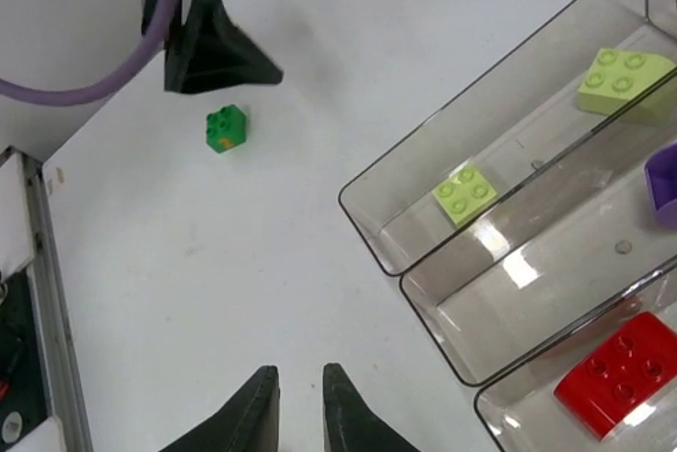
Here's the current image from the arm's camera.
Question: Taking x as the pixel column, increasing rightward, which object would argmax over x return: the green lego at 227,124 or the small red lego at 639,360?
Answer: the small red lego

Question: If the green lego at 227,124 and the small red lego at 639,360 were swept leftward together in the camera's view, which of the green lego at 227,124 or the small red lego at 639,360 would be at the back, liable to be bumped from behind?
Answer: the small red lego

